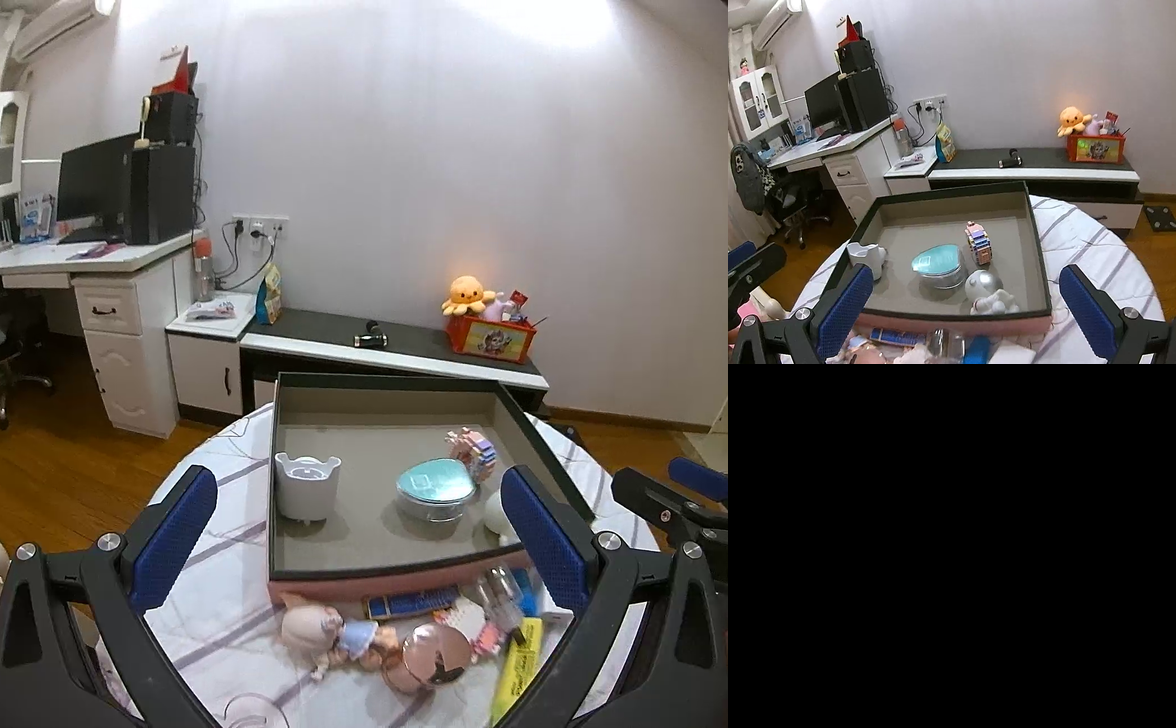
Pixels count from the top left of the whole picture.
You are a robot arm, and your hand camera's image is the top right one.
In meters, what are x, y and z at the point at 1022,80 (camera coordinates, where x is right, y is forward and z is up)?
(0.403, 1.172, 0.603)

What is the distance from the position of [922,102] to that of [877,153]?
45.9 cm

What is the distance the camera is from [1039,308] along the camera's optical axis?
21.6cm

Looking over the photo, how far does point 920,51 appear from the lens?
49.35 inches

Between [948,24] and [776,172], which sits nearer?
[948,24]

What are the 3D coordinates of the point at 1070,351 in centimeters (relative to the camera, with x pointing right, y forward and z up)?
(12.4, 15.9, -17.5)

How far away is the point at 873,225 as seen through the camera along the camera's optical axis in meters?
0.39

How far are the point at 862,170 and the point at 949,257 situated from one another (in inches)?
41.89

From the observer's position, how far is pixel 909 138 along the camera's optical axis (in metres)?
1.53

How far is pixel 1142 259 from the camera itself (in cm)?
83.3

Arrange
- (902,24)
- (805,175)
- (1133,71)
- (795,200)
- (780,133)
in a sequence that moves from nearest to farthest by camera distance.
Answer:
(1133,71)
(902,24)
(795,200)
(805,175)
(780,133)

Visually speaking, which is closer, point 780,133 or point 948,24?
point 948,24

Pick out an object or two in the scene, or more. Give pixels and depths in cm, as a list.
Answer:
- teal heart-shaped box (938, 267): 26.5 cm
- striped round table (1106, 263): 23.8 cm
- silver-headed astronaut (990, 294): 21.2 cm

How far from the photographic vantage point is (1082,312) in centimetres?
7.1

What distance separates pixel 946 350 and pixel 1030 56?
1348 millimetres

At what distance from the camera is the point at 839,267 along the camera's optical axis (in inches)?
10.95

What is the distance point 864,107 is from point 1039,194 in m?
1.14

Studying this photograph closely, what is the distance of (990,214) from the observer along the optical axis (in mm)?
384
